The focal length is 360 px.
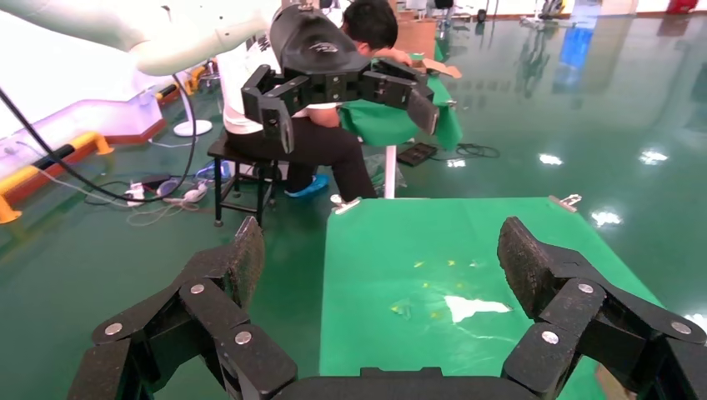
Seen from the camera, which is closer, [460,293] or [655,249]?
[460,293]

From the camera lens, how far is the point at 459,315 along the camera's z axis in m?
0.67

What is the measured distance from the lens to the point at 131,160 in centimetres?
241.1

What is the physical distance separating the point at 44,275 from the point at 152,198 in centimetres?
61.2

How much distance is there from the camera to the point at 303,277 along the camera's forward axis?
5.154 feet

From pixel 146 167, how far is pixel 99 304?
1.15 m

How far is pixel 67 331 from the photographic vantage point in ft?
4.37

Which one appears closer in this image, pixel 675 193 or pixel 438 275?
pixel 438 275

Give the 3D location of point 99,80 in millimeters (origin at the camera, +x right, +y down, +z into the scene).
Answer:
(-1741, -841, 2446)

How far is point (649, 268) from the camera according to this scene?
1524mm

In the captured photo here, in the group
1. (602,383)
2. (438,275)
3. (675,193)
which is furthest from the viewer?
(675,193)

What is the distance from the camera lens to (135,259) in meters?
1.65

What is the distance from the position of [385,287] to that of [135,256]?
1419mm

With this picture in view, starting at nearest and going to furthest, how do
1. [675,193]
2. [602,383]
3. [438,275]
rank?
1. [602,383]
2. [438,275]
3. [675,193]

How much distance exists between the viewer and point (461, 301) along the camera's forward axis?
698mm

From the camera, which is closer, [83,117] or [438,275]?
[438,275]

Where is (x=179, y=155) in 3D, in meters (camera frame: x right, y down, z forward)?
(-1.197, -0.331, 2.460)

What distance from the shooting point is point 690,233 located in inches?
66.68

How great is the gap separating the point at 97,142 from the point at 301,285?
6.326 ft

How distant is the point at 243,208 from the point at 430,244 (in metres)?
1.29

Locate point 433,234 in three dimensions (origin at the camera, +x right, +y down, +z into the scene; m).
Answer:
(0.186, 0.073, 0.877)

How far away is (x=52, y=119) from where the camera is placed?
2.19 meters

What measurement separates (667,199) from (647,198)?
0.10m
